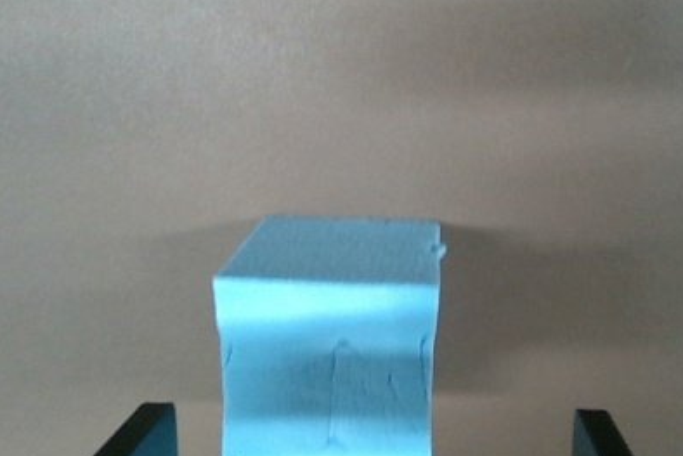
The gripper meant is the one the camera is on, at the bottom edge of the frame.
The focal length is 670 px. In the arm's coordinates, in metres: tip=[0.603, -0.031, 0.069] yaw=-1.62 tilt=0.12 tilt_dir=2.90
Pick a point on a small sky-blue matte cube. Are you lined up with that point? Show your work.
Small sky-blue matte cube: pixel (326, 358)
Where the gripper would land: (378, 429)
Offset right in the image ≈ -0.012 m
Offset up in the image ≈ 0.020 m
Image right, in the arm's axes = (cos(yaw), sin(yaw)) = (cos(-1.62), sin(-1.62)) = (-0.049, -0.999)
Image up, in the arm's axes = (-sin(yaw), cos(yaw)) = (0.999, -0.049)
Move = offset right × image right + offset up × image up = -0.012 × (-0.049, -0.999) + 0.020 × (0.999, -0.049) = (0.021, 0.011) m
Target = tip + move = (0.603, -0.031) + (0.021, 0.011) = (0.624, -0.020) m
Length of the move = √(0.021² + 0.011²) = 0.024 m
Lined up (within 0.02 m)? 0.024 ≥ 0.02, so no
